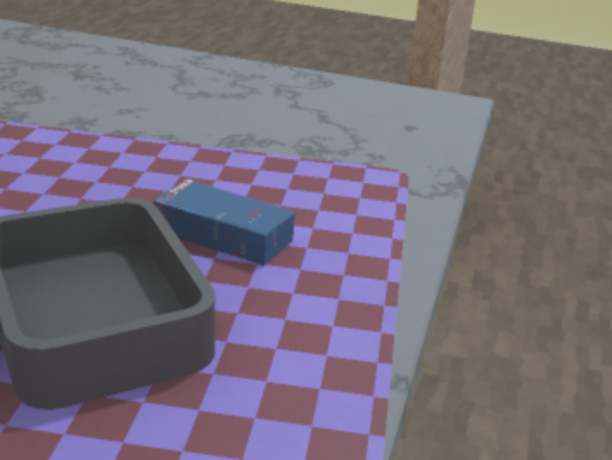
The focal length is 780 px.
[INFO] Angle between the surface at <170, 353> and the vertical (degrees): 0 degrees
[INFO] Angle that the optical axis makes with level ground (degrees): 29 degrees
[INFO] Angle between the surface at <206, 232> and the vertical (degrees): 0 degrees
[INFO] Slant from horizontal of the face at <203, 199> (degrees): 0 degrees
